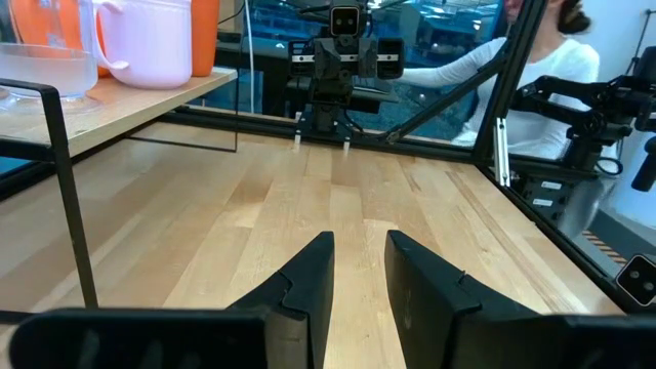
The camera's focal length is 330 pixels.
1. Which way should you move, and how far in each direction, so you point directly at the handle (centimeters)?
Left: 22.4 cm / up: 5.9 cm.
